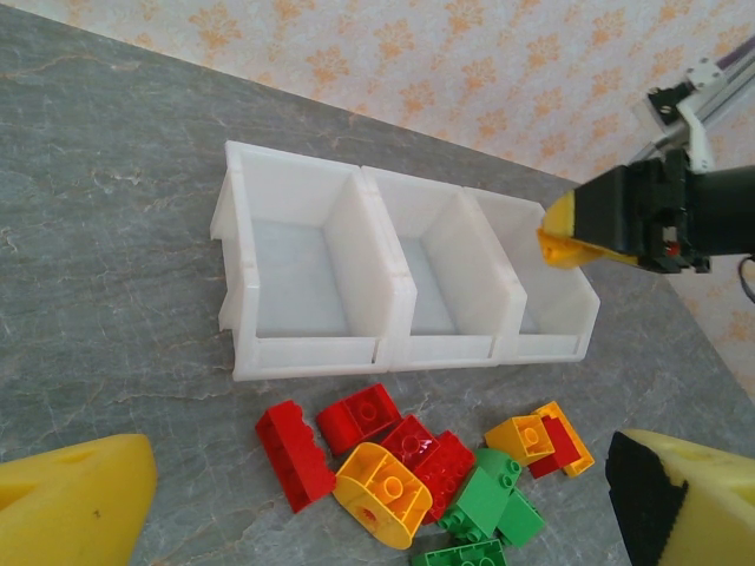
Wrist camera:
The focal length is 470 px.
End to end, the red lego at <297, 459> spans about six centimetres.
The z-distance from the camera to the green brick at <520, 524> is thirty-four centimetres.
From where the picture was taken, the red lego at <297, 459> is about twenty-nine centimetres away.
